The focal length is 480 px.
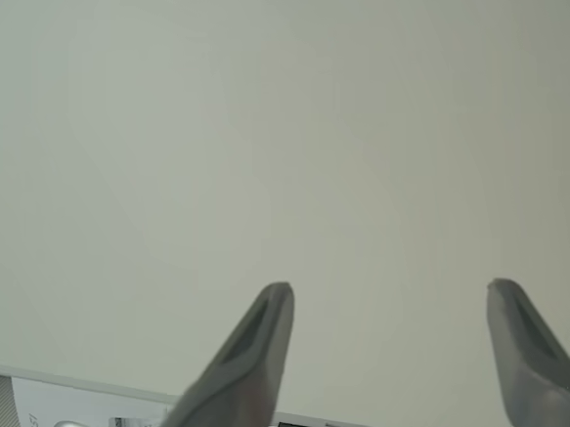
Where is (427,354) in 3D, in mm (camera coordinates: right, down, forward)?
(250, 251, 824)

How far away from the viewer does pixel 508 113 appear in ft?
2.15

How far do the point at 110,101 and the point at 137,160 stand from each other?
0.09m

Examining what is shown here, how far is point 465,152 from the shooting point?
0.69 meters

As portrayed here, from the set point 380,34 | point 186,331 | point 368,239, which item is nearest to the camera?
point 380,34

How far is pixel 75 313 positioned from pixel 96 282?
0.07 m

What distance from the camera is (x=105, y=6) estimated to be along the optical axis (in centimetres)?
70.3

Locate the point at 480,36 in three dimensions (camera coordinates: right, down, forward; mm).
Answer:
(268, -247, 628)

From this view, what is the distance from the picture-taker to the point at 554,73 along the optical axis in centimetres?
62.6

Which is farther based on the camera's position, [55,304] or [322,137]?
[55,304]

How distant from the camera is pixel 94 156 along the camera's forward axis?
2.573ft

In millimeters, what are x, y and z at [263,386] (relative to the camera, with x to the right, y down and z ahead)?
(-4, 30, 85)

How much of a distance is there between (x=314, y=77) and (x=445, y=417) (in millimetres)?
660

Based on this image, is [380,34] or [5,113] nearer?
[380,34]

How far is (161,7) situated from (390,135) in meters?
0.36

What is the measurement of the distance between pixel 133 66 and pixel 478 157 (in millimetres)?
513

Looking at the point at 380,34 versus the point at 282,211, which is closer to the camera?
the point at 380,34

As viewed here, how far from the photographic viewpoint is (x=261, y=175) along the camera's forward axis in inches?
29.68

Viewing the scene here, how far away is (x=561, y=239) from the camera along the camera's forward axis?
0.71 metres

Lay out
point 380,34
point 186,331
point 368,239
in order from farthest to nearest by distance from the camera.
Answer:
point 186,331 → point 368,239 → point 380,34

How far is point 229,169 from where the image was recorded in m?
0.76

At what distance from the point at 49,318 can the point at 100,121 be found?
1.204 ft

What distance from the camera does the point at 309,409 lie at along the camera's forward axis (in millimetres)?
905
